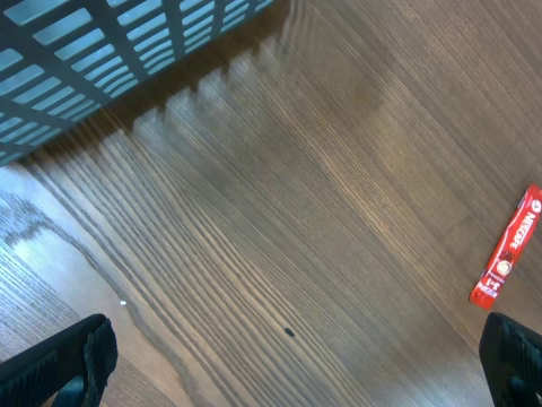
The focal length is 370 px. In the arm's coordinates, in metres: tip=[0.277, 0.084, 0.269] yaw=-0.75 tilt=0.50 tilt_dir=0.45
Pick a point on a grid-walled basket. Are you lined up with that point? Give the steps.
Grid-walled basket: pixel (41, 58)
Where the gripper would land: (241, 238)
Offset right in the image: about -0.109 m
Offset up in the image: about 0.105 m
Image right, in the arm's axes = (cos(yaw), sin(yaw)) = (cos(-0.75), sin(-0.75)) = (0.732, -0.682)
Image up, in the arm's axes = (-sin(yaw), cos(yaw)) = (0.682, 0.732)
Move = offset right * image right + offset up * image up = -0.109 * (0.732, -0.682) + 0.105 * (0.682, 0.732) = (-0.008, 0.151) m
Goal = tip + move = (0.277, 0.084) + (-0.008, 0.151) = (0.269, 0.235) m
Distance to move = sqrt((-0.008)^2 + 0.151^2) = 0.151 m
Lined up (within 0.02 m)? 0.151 >= 0.02, so no
